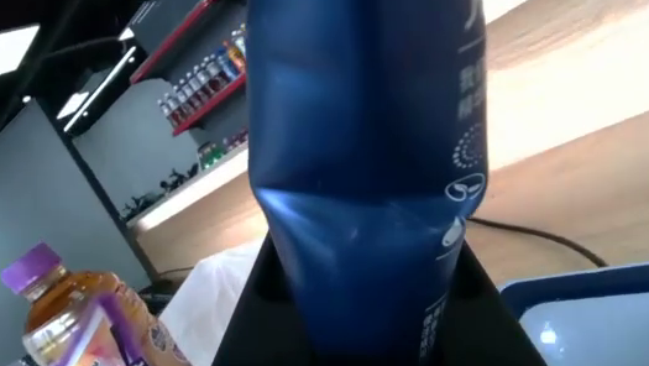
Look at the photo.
> From where the camera is, is the spot at (230, 168) the more distant one compared to the bottle @ (93, 330)? (yes/no)
Yes
> Tell me how far into the scene the spot at (267, 27) sits, measured from the camera. Use a full sentence.
In this image, the depth of the spot at (267, 27) is roughly 51 millimeters.
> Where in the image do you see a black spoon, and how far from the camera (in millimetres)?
I can't find the black spoon in this picture.
